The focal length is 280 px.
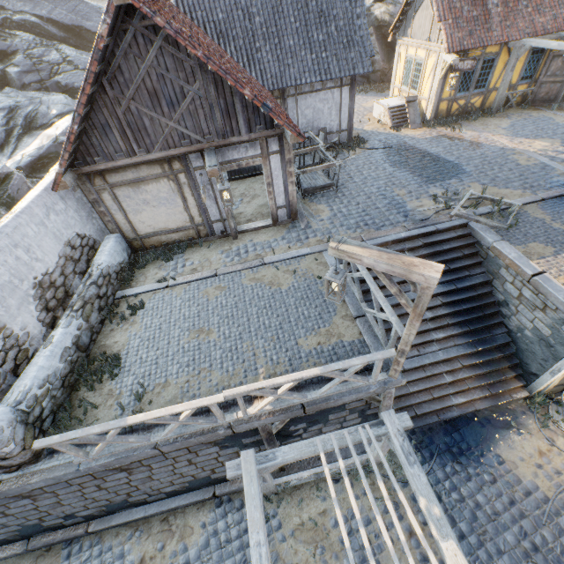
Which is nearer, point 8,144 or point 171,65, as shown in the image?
point 171,65

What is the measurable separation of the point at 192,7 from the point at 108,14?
7547mm

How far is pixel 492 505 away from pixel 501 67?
1742cm

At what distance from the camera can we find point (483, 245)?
8461 millimetres

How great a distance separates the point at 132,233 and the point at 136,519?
773cm

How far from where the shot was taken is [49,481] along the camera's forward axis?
5.29 metres

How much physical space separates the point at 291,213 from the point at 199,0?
28.3 feet

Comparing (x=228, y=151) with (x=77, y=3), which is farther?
(x=77, y=3)

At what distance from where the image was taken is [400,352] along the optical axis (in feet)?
16.3

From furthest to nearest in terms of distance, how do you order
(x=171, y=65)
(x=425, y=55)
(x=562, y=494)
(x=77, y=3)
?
(x=77, y=3) > (x=425, y=55) > (x=562, y=494) > (x=171, y=65)

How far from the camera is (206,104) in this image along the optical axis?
663 centimetres

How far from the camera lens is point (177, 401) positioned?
585cm

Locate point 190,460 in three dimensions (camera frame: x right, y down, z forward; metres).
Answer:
(-2.04, 3.98, 6.30)

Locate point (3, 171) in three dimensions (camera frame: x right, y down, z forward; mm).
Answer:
(-9112, -3625, 9242)

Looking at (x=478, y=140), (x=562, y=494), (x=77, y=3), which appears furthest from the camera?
(x=77, y=3)

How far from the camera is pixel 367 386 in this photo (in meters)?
5.63

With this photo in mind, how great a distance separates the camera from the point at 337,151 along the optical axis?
1283cm

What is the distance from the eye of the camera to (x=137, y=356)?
265 inches

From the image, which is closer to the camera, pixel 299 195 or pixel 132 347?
pixel 132 347

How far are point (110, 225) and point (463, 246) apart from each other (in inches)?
425

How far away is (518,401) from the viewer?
8.05m

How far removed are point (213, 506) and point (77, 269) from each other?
23.4 feet

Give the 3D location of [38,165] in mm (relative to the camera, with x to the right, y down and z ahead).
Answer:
(-10936, -5240, 12656)
